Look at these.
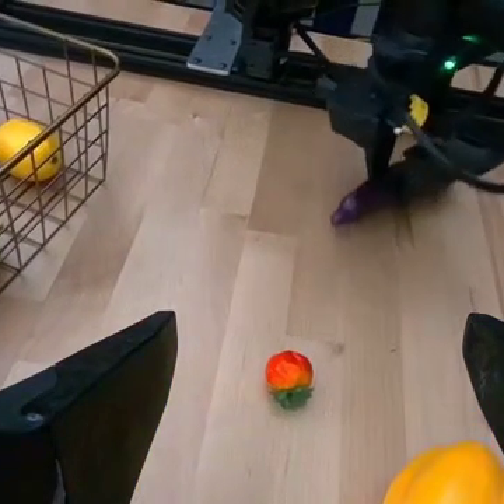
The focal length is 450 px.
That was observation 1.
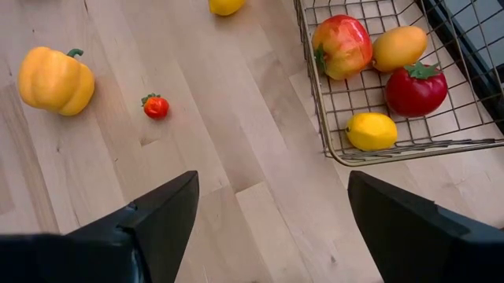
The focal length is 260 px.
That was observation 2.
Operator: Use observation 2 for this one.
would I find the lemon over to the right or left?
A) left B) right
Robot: B
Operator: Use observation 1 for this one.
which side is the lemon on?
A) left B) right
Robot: A
